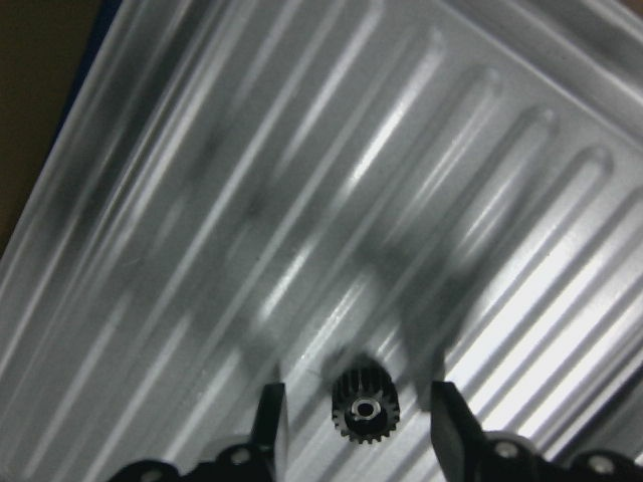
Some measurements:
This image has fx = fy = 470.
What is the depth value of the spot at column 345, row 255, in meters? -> ~0.145 meters
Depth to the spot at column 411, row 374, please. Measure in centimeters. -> ~15.5 centimeters
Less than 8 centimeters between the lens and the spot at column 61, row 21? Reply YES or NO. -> NO
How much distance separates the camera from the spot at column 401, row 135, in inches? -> ~5.3 inches
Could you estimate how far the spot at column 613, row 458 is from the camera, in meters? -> ~0.102 meters
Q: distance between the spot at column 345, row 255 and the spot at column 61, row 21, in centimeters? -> ~10.6 centimeters
